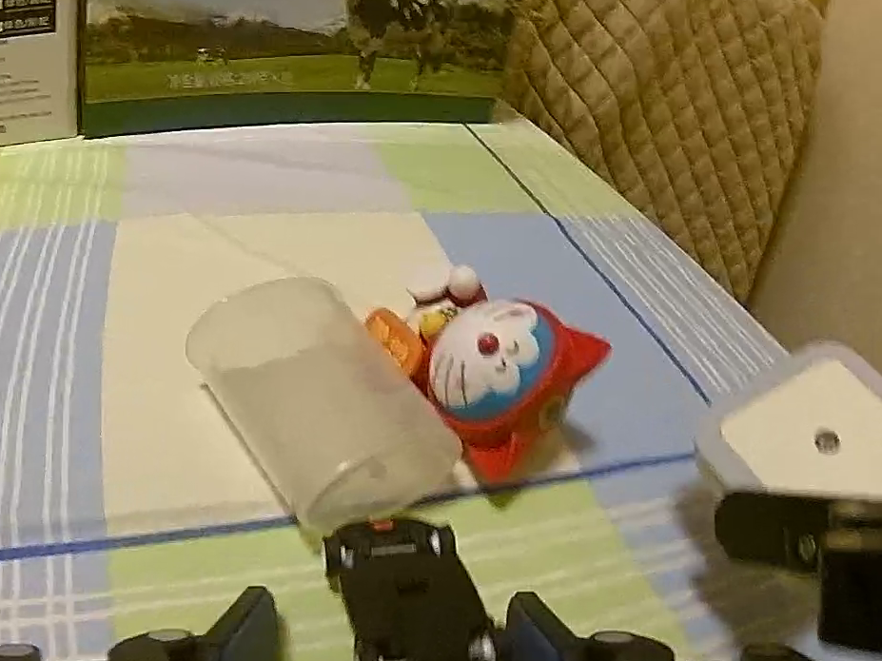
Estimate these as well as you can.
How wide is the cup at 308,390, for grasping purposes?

Close to 5.0 cm.

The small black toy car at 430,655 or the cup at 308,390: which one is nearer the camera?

The small black toy car is nearer.

